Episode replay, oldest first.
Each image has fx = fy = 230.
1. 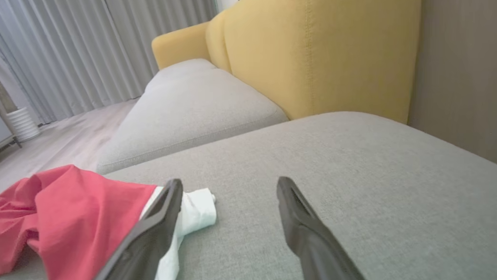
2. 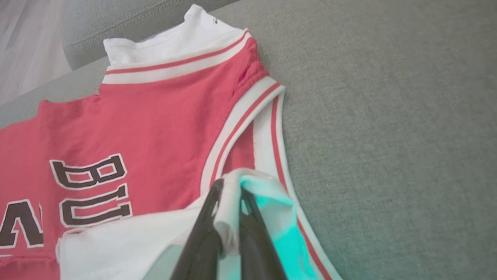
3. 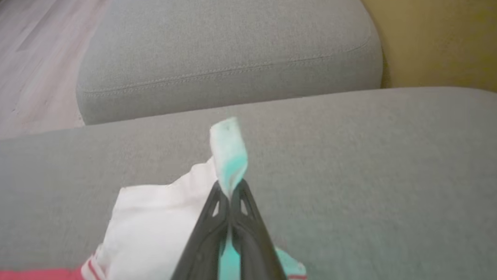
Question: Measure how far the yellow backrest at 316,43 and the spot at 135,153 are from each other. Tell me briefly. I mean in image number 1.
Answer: About 20.1 inches, straight-line.

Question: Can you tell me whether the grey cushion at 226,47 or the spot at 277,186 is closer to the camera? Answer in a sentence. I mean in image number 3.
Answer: I'd say the spot at 277,186.

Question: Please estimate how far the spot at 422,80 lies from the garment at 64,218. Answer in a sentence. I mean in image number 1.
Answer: That's roughly 30.3 inches.

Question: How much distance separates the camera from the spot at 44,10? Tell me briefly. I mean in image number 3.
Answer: Looks like 66.2 inches.

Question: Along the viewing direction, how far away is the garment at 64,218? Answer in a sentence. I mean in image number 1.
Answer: It's about 7.1 inches away.

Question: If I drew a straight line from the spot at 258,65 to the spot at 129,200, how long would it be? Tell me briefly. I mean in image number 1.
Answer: About 30.7 inches, straight-line.

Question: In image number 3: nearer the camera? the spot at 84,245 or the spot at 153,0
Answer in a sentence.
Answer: The spot at 84,245 is nearer the lens.

